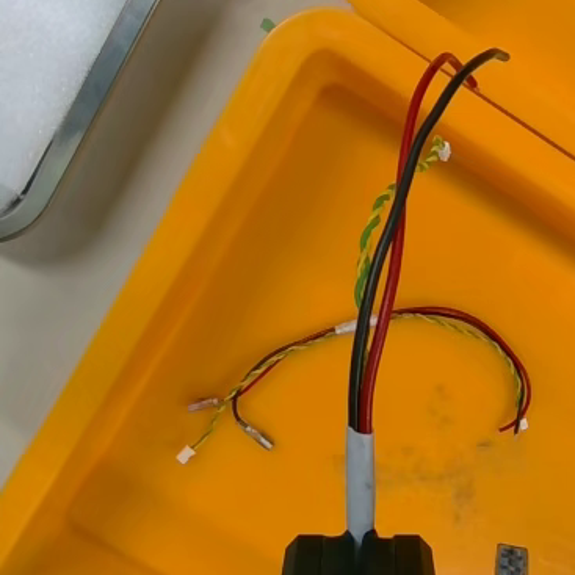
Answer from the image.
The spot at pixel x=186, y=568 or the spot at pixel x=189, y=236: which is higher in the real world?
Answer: the spot at pixel x=189, y=236
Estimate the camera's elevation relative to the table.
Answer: 30.3cm
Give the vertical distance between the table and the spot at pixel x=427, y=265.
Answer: 1.7cm
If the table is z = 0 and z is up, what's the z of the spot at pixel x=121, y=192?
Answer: 0.0cm
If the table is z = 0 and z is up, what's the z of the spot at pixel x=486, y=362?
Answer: 2.1cm
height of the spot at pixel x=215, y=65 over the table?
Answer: 0.0cm
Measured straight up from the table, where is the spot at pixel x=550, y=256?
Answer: 2.1cm
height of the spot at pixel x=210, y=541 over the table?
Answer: 1.5cm
